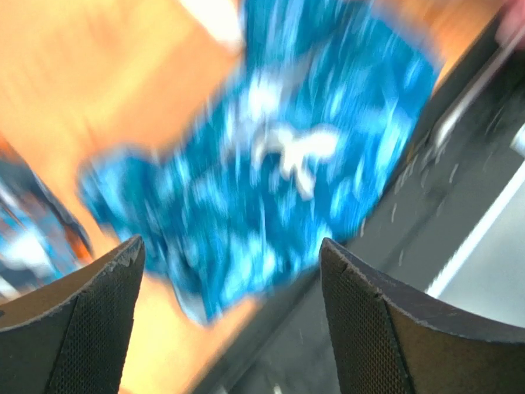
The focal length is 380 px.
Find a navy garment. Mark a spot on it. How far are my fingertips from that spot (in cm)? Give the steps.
Where the fingertips would meet: pixel (231, 245), depth: about 14.9 cm
Navy garment: pixel (268, 185), depth: about 42.1 cm
Forward = object depth - fingertip depth = 42.1 - 14.9 = 27.2 cm
Right of the fingertips: about 3.9 cm
Down from the fingertips: about -3.2 cm
Total distance = sqrt(forward^2 + right^2 + down^2) = sqrt(27.2^2 + 3.9^2 + (-3.2)^2) = 27.7 cm
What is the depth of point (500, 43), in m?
0.523
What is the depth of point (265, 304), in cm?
46.3
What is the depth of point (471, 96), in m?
0.508
